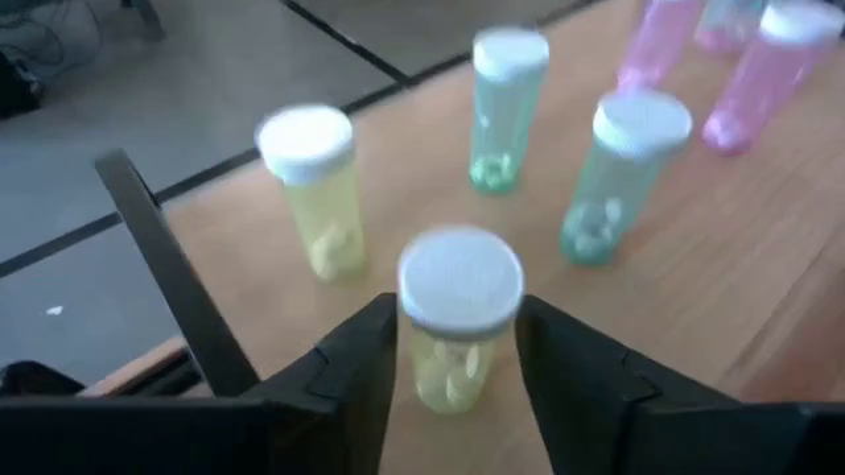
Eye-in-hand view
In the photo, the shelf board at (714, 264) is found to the right of the gripper.
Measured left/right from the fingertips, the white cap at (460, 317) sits 3 millimetres left.
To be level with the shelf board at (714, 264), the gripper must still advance 58 millimetres.
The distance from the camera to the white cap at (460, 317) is 86 millimetres.
